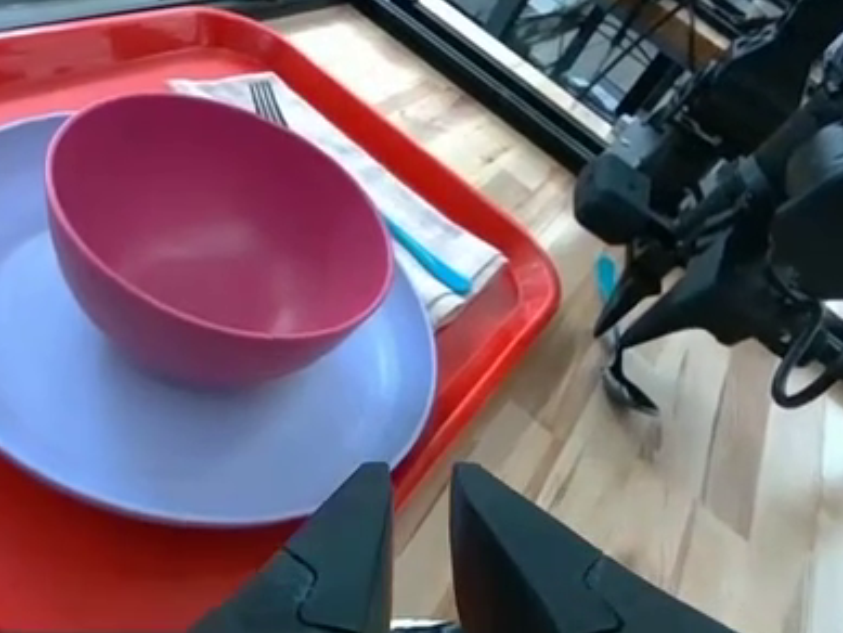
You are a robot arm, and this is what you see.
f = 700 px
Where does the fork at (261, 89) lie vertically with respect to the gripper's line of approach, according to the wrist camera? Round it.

up: 8 cm

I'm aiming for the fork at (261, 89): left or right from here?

left

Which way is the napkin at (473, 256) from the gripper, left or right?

right

